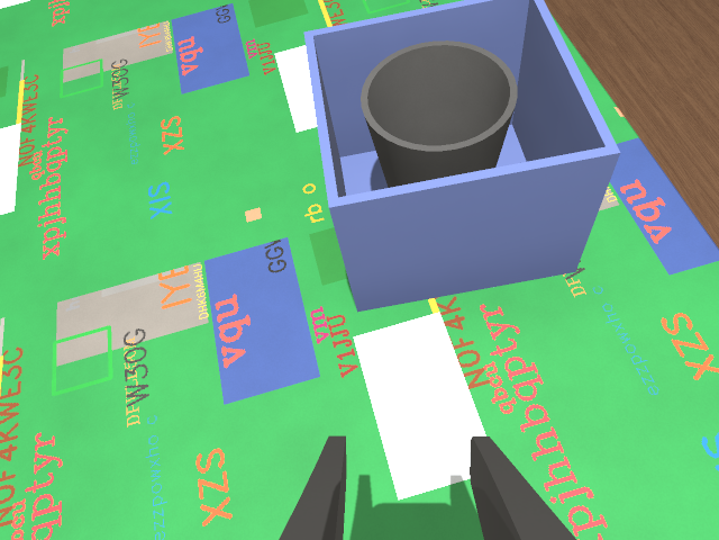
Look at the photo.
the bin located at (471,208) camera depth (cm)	23.3
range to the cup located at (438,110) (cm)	29.3
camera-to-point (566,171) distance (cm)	22.1
